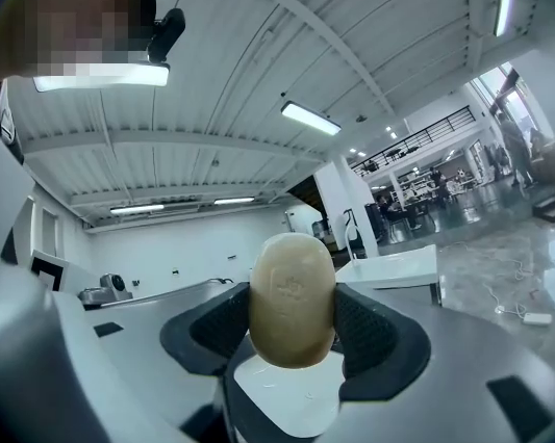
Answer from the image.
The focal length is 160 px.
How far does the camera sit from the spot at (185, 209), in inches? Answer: 165.3
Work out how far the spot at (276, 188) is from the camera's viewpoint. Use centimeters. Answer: 484.0
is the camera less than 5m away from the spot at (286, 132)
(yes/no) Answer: yes
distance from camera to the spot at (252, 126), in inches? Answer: 83.4
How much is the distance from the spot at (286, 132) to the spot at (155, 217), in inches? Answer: 157.5
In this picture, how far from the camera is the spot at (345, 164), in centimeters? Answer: 331.7
